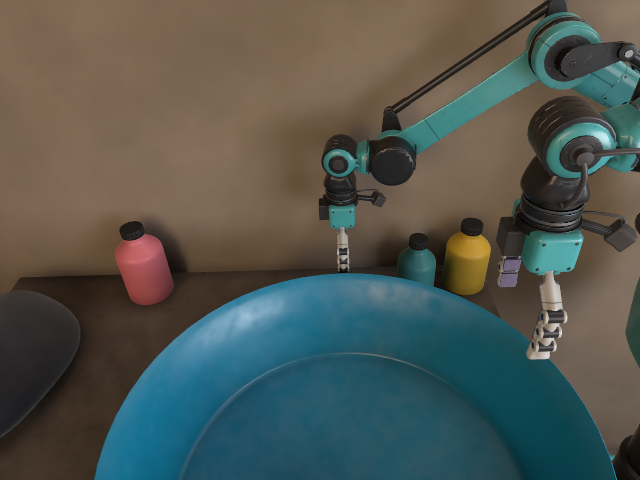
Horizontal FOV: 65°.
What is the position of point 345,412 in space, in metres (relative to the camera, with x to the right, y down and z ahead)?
(0.049, 0.330, 0.956)

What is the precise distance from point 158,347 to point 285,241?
38.8cm

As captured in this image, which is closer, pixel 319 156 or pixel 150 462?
pixel 150 462

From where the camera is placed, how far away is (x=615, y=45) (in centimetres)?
72.7

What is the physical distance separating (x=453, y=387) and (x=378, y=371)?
15.0cm

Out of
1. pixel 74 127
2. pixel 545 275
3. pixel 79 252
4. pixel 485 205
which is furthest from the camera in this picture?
pixel 79 252

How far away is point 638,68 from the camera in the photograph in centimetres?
73.4

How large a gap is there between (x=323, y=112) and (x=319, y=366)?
0.533 meters

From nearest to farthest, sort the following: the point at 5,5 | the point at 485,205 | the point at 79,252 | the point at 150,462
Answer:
1. the point at 150,462
2. the point at 5,5
3. the point at 485,205
4. the point at 79,252

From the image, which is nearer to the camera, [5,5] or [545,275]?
[545,275]

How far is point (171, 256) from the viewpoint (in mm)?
1292

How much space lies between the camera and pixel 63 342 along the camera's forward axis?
1093mm

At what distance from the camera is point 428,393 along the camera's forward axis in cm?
98.1

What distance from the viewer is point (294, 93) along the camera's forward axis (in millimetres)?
1028

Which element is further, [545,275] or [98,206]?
[98,206]

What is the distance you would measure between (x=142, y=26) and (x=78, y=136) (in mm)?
296

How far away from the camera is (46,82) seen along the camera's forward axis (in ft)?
3.345

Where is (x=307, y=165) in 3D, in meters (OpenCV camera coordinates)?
(-0.028, -0.168, 1.128)

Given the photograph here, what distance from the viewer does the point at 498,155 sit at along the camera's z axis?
110.8cm

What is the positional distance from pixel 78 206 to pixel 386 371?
816mm

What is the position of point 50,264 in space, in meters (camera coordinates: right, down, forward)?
(-0.706, 0.064, 1.312)

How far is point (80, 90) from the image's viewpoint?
40.51 inches

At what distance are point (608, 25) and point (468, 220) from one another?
46.0 cm
